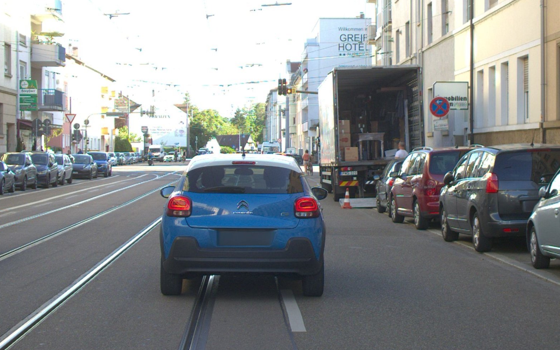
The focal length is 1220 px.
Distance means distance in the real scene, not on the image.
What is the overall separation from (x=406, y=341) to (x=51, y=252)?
359 inches

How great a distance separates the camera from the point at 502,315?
37.3ft

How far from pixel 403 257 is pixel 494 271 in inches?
79.3

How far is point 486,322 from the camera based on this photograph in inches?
431

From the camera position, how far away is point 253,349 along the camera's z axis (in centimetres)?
937

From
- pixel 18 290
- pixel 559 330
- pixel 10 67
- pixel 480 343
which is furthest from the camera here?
pixel 10 67

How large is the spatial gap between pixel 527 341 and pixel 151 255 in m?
8.45

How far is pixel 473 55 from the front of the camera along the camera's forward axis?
4089 centimetres

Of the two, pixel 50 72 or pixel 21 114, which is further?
pixel 50 72

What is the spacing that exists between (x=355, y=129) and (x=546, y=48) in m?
7.61

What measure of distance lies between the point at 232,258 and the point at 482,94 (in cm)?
2886

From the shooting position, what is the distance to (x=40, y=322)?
35.9ft

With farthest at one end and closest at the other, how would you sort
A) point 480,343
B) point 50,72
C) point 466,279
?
point 50,72
point 466,279
point 480,343

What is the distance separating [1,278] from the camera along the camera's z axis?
566 inches

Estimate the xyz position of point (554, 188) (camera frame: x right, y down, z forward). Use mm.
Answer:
(3366, 165, 15038)

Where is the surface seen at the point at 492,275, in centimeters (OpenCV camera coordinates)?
(262, 123, 1515)

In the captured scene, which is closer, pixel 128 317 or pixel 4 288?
pixel 128 317

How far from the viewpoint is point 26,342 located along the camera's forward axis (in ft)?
31.9

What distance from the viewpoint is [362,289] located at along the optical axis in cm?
1341

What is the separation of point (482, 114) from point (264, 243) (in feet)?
92.5

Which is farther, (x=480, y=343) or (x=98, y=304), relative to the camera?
(x=98, y=304)

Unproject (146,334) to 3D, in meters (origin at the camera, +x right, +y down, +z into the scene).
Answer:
(-1.09, 1.29, 9.93)

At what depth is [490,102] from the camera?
38.4 metres
